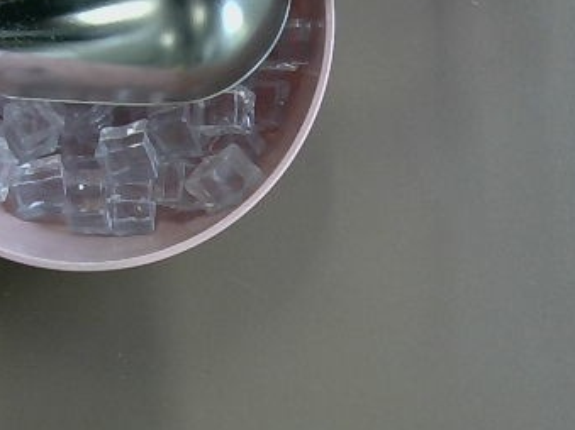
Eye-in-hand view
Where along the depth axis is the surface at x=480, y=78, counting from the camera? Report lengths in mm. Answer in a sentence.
Relative to the camera, the surface at x=480, y=78 sits at a depth of 415 millimeters.
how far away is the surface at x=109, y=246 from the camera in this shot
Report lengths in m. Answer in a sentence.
In this image, the depth of the surface at x=109, y=246 is roughly 0.347 meters.
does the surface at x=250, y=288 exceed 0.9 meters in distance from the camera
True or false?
false
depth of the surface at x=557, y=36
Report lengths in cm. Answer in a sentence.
The surface at x=557, y=36 appears at a camera distance of 41.7 centimeters.
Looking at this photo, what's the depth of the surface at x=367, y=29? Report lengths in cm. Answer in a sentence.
From where the picture was taken, the surface at x=367, y=29 is about 41.5 centimeters away.
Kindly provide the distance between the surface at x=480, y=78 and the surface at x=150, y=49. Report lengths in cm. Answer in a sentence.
Measured point to point, the surface at x=480, y=78 and the surface at x=150, y=49 are 18.5 centimeters apart.
